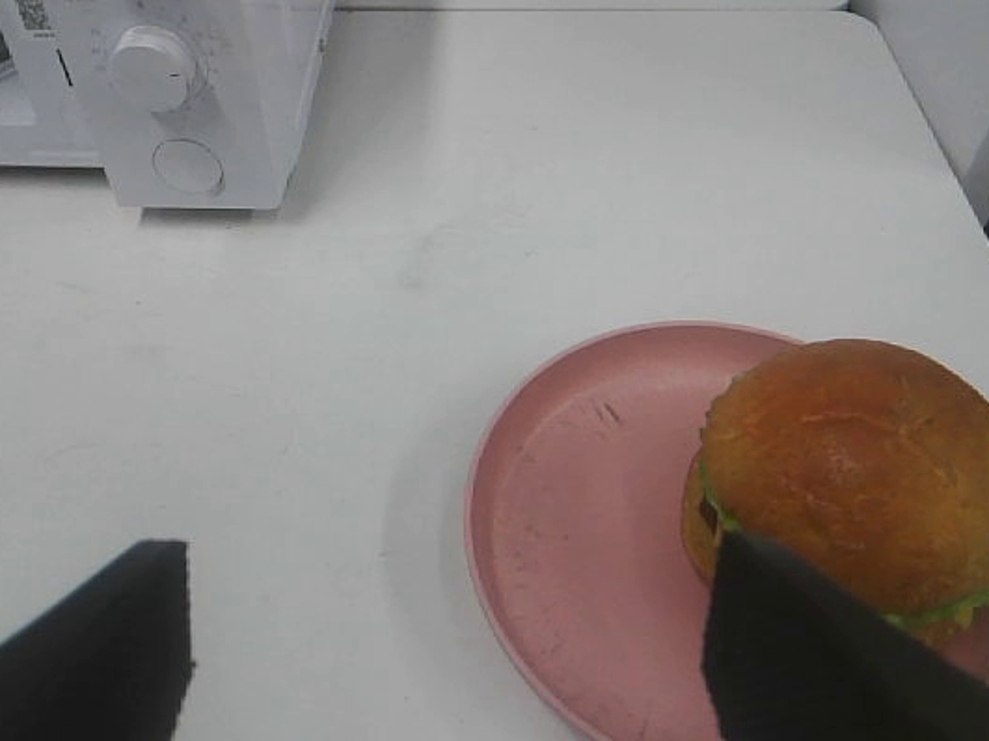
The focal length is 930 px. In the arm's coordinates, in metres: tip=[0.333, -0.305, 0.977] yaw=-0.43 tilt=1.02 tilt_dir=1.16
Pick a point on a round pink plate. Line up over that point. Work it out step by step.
Round pink plate: pixel (580, 531)
Where the gripper would land: below the picture
Error right in the picture ≈ 0.056 m
Error up in the picture ≈ 0.135 m
Picture right, in the arm's axes = (cos(yaw), sin(yaw)) = (cos(-0.43), sin(-0.43)) = (0.909, -0.417)
Picture up, in the arm's axes = (-sin(yaw), cos(yaw)) = (0.417, 0.909)
Move = error right × picture right + error up × picture up = 0.056 × (0.909, -0.417) + 0.135 × (0.417, 0.909) = (0.107, 0.099) m
Goal = tip + move = (0.333, -0.305) + (0.107, 0.099) = (0.440, -0.206) m
Length of the move = √(0.107² + 0.099²) = 0.146 m
Lined up before the move (within 0.02 m)? 0.146 ≥ 0.02, so no
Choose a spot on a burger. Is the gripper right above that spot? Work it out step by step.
Burger: pixel (868, 475)
Where the gripper would land: below the picture
Error right in the picture ≈ 0.128 m
Error up in the picture ≈ 0.096 m
Picture right, in the arm's axes = (cos(yaw), sin(yaw)) = (cos(-0.43), sin(-0.43)) = (0.909, -0.417)
Picture up, in the arm's axes = (-sin(yaw), cos(yaw)) = (0.417, 0.909)
Move = error right × picture right + error up × picture up = 0.128 × (0.909, -0.417) + 0.096 × (0.417, 0.909) = (0.156, 0.034) m
Goal = tip + move = (0.333, -0.305) + (0.156, 0.034) = (0.489, -0.271) m
Length of the move = √(0.156² + 0.034²) = 0.160 m
Lined up (within 0.02 m)? 0.160 ≥ 0.02, so no
